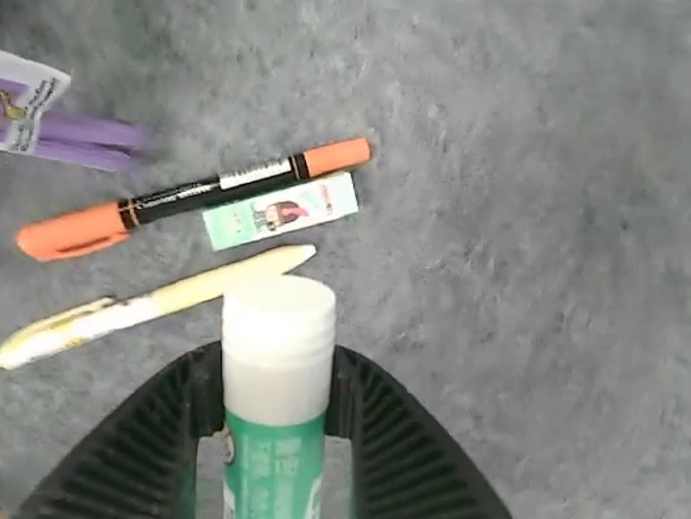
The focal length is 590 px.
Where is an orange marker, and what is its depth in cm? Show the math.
Location: (191, 196)
Opposite edges: (20, 248), (370, 155)
Size in pixels = √((370 − 20)² + (248 − 155)²) = 362 px
Physical size ≈ 14.0 cm
Distance from the camera = focal length × physical size ÷ size in pixels = 590 × 14.0 ÷ 362 = 22.8 cm
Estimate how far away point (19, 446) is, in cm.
25.7
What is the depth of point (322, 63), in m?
0.231
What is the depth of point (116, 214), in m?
0.228
